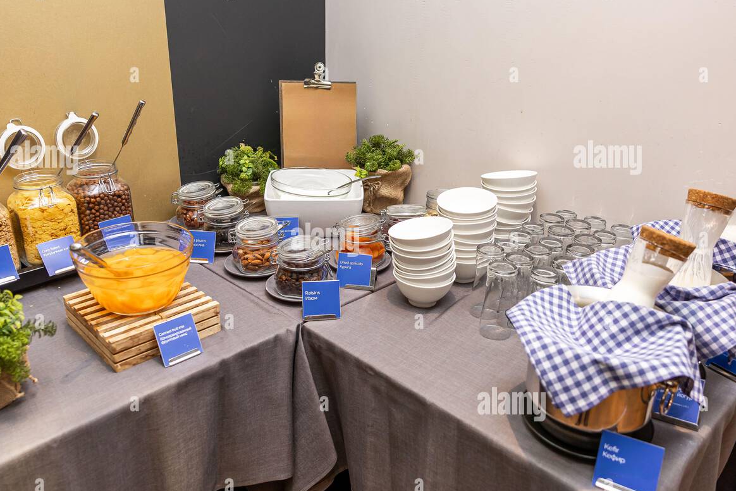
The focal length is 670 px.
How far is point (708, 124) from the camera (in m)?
1.27
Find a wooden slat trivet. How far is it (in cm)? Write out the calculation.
Pixel: (135, 328)
Endpoints: (76, 331), (219, 315)
Apparent span = sqrt((219 - 76)^2 + (331 - 315)^2) = 144 px
Real span ≈ 25.2 cm
Distance = focal length * real span / apparent span = 670 * 25.2 / 144 = 117.2 cm
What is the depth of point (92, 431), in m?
1.03
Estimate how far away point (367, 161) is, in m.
1.73
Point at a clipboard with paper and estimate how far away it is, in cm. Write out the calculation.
Pixel: (317, 121)
Endpoints: (315, 166), (319, 62)
Apparent span = sqrt((319 - 315)^2 + (166 - 62)^2) = 104 px
Real span ≈ 28.2 cm
Distance = focal length * real span / apparent span = 670 * 28.2 / 104 = 181.7 cm
